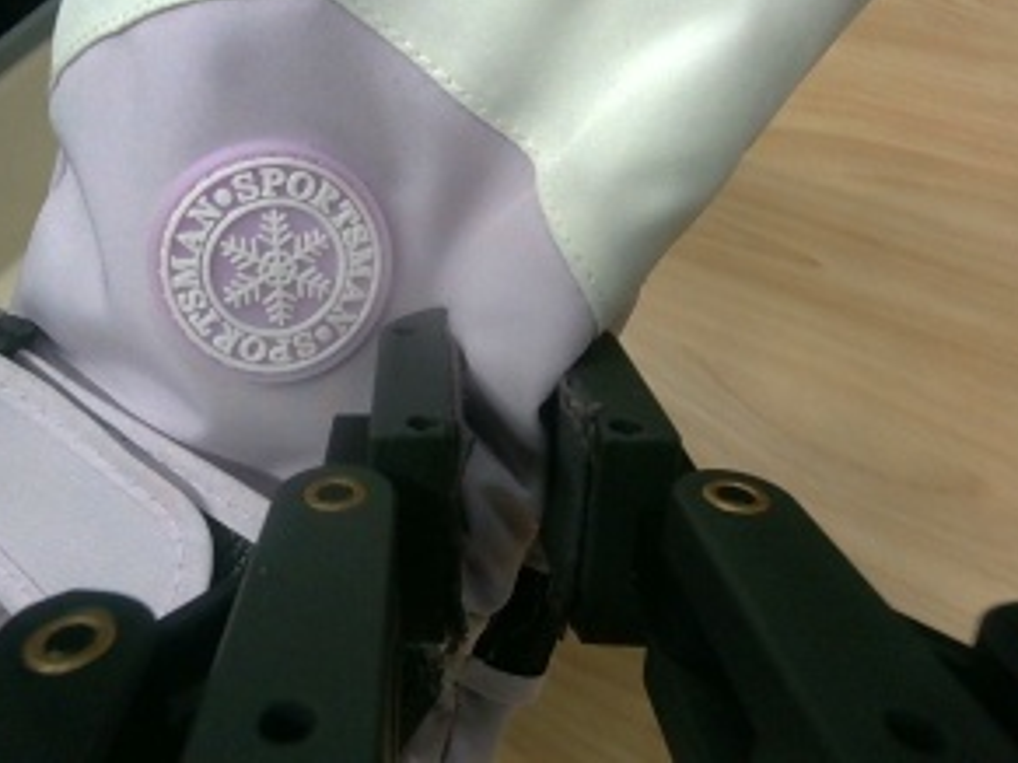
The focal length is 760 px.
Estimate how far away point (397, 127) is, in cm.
8.6
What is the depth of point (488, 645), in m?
0.107
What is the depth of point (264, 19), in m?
0.083
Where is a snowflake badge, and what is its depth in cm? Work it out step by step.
Position in the image: (274, 267)
Edge pixels: (159, 264), (386, 264)
Apparent size = 386 - 159 = 227 px
True size ≈ 2.7 cm
Depth = focal length · true size / apparent size = 760 · 2.7 / 227 = 9.0 cm
